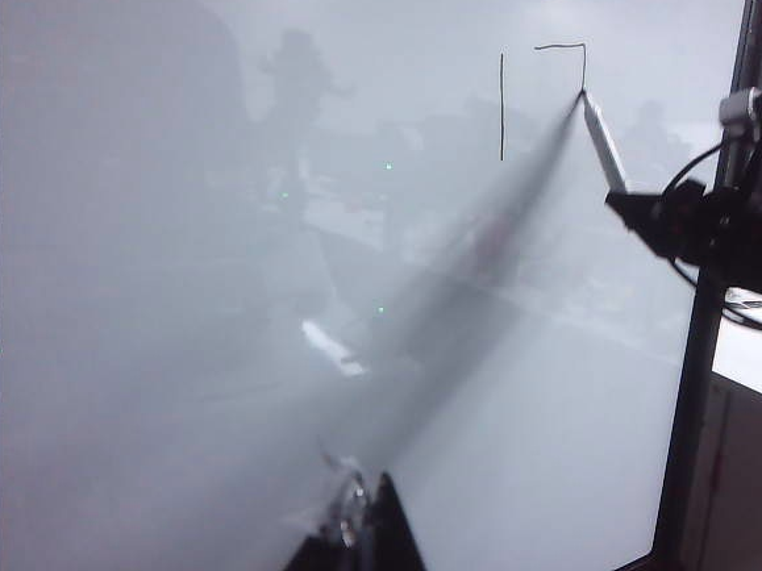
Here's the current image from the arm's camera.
Is the large glossy white whiteboard located at (257, 334) on the left or right of the gripper as seen in the photo?

Left

What's the approach-axis offset to the large glossy white whiteboard located at (257, 334) from the fingertips?

10.8 inches

